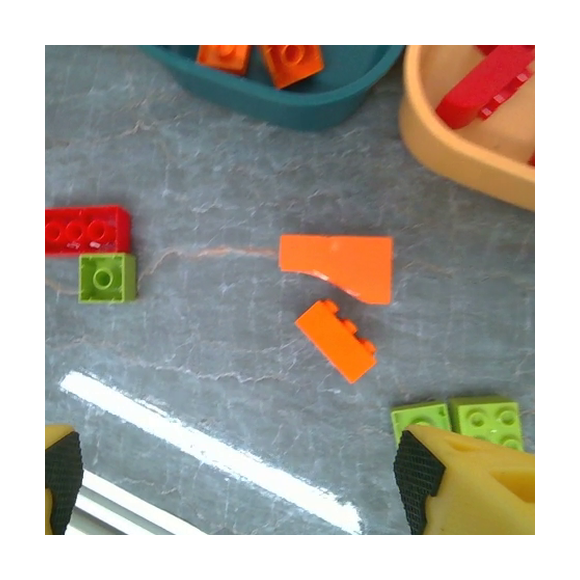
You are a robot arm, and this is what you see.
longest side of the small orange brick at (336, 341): 48 millimeters
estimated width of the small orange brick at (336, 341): 25 millimeters
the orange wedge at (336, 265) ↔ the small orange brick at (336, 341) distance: 43 millimeters
